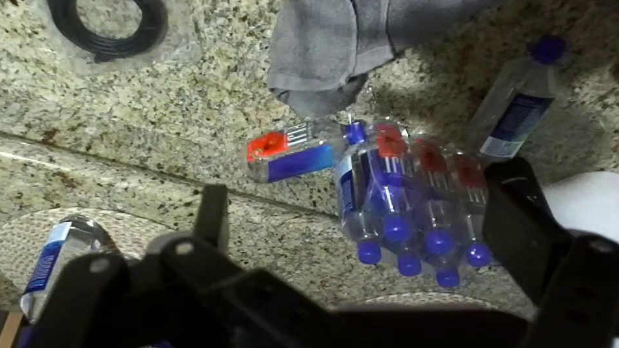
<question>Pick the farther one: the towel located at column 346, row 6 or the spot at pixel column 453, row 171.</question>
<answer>the spot at pixel column 453, row 171</answer>
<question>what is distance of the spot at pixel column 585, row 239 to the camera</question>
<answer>5.1in</answer>
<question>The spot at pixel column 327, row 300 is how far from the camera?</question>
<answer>34.7in</answer>
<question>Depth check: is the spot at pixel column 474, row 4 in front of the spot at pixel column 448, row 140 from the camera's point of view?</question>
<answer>yes</answer>
